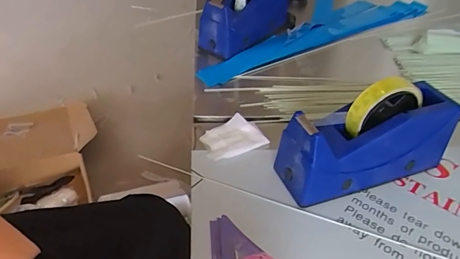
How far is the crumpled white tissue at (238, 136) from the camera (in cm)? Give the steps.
Endpoints: (207, 155), (258, 128)
Real span ≈ 7.9 cm
Apparent span = √((258 − 207)² + (155 − 128)²) = 58 px
Focal length ≈ 370 px
Distance = focal length × real span ÷ apparent span = 370 × 7.9 ÷ 58 = 50.4 cm
